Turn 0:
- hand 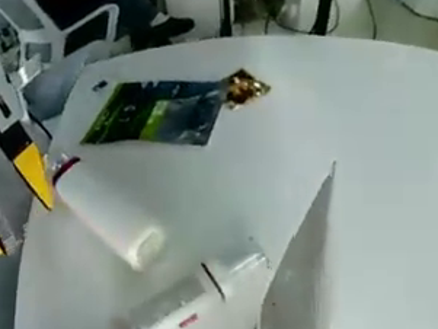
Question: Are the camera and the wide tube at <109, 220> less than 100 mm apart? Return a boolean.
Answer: False

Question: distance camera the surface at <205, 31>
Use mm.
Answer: 1715

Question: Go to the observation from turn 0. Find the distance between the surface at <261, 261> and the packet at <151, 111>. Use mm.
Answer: 228

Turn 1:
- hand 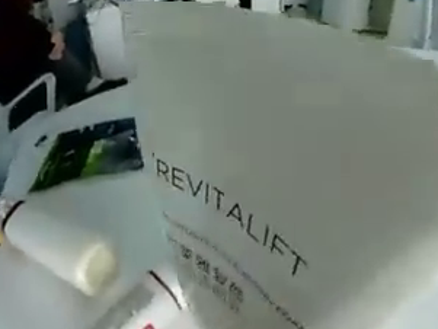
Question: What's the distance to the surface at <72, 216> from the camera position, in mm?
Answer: 278

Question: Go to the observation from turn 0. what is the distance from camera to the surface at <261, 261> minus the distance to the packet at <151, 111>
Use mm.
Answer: -146

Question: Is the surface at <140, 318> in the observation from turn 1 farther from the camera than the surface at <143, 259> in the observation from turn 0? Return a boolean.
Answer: False

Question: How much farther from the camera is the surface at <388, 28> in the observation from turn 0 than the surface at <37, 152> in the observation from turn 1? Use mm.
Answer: 1879

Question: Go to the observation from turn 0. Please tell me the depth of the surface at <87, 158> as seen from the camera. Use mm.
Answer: 326

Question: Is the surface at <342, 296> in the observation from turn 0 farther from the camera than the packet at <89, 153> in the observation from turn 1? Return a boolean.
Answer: False

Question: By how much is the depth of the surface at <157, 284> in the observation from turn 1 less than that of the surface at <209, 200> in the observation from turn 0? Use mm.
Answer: 93

